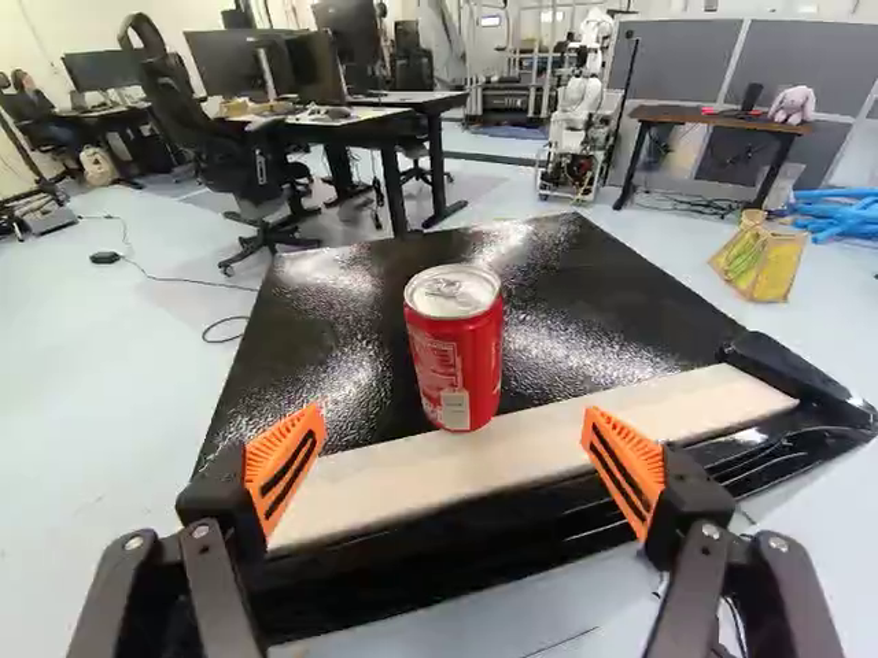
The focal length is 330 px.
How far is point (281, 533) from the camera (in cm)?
19.2
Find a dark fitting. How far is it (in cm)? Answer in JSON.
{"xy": [782, 365], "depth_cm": 24.8}
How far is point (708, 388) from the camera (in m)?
0.250
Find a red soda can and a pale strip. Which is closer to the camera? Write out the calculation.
Red soda can: at (456, 350), depth ≈ 17.7 cm
Pale strip: at (399, 477), depth ≈ 21.2 cm
Compare the depths: 17.7 < 21.2
Answer: red soda can
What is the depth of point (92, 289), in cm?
196.7
